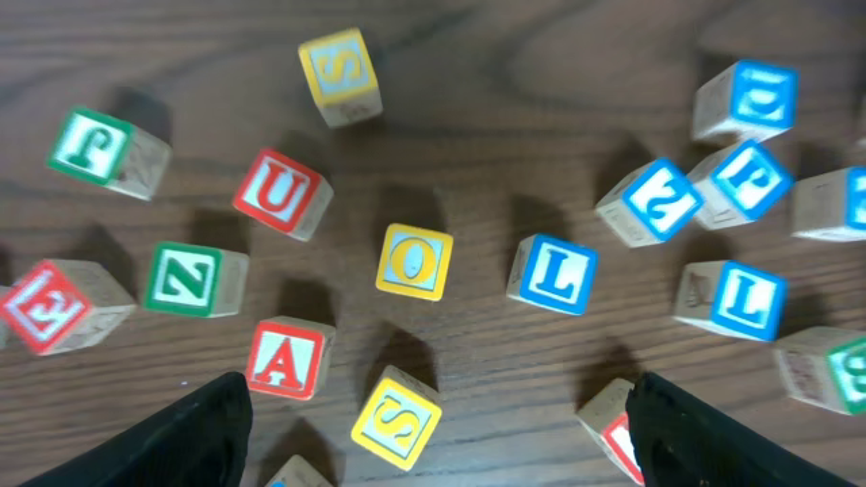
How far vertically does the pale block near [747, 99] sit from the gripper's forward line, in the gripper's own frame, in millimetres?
up: 43 millimeters
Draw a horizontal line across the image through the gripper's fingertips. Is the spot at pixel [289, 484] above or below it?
below
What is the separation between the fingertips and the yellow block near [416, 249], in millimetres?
103 millimeters
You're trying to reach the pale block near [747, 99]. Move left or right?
right
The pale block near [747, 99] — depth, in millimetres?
208 millimeters
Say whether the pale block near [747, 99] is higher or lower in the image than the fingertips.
higher
